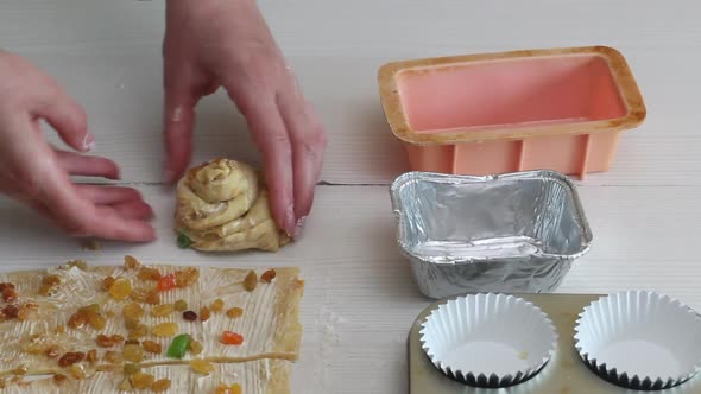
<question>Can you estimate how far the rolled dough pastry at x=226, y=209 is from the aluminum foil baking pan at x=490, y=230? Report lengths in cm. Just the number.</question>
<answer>14.7</answer>
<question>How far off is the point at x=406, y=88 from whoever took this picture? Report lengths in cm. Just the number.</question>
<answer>78.6</answer>
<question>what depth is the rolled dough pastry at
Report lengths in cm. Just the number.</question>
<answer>71.2</answer>
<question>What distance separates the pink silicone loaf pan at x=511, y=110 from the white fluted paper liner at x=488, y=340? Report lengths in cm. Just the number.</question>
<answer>18.2</answer>
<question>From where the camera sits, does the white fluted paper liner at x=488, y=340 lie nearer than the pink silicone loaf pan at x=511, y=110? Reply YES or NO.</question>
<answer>YES.</answer>
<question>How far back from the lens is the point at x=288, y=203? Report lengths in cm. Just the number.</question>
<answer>71.8</answer>
